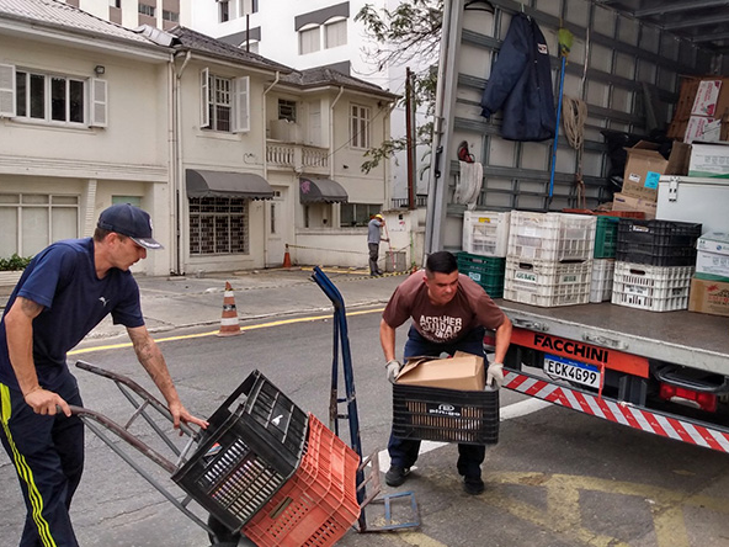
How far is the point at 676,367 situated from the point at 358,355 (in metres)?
4.63

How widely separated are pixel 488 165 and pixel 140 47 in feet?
45.3

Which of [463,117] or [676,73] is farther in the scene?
[676,73]

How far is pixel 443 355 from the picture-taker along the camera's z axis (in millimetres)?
4969

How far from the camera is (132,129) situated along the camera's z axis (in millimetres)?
17672

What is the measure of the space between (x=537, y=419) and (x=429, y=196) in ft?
6.97

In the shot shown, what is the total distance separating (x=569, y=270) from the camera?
5.09m

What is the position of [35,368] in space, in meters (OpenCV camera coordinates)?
(-1.44, 0.42, 2.99)

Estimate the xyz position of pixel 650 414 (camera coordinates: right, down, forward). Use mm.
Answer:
(1684, 829, 4027)

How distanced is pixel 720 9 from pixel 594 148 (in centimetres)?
198

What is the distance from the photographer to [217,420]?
2.92m

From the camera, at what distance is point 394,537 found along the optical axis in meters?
3.74

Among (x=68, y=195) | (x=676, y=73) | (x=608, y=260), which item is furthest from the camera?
(x=68, y=195)

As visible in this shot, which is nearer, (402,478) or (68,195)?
(402,478)

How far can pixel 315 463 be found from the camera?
2850 millimetres

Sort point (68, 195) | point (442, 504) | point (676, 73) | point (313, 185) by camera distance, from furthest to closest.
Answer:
point (313, 185) > point (68, 195) > point (676, 73) > point (442, 504)

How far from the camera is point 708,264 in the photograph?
16.2 feet

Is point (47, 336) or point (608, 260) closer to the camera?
point (47, 336)

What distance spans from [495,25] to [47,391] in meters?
4.46

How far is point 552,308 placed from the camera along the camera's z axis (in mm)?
4965

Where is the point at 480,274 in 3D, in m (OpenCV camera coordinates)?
(0.91, 0.00, 5.37)

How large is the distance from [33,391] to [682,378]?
3.43 meters

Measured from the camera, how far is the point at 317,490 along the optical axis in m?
2.76
